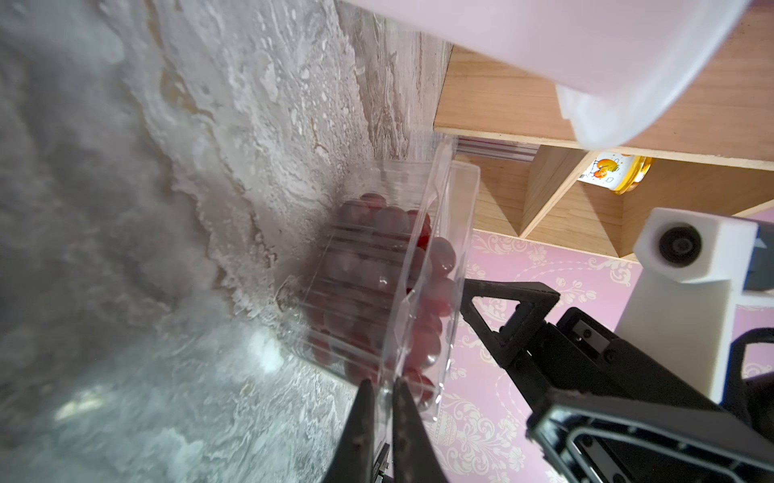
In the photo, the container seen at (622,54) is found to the right of the gripper.
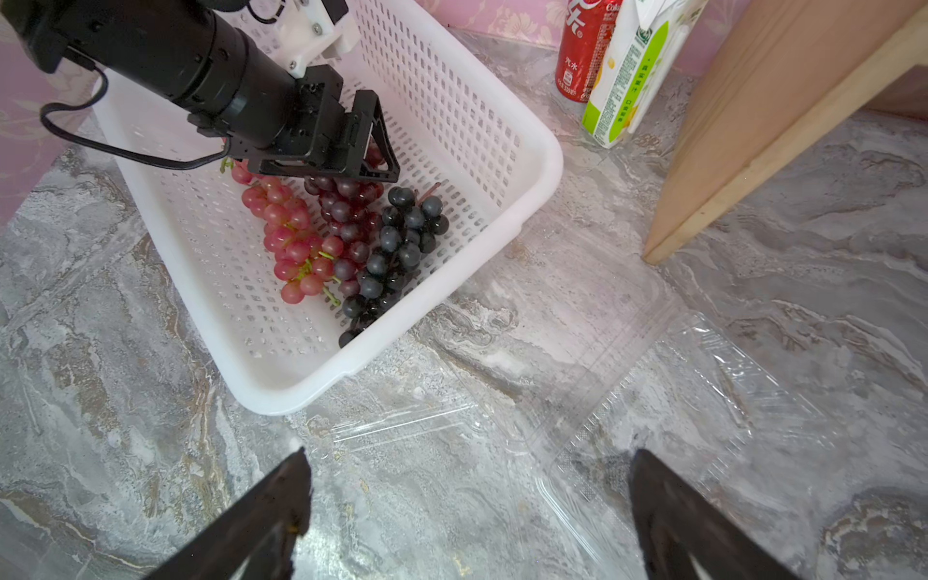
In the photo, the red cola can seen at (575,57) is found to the right of the gripper.
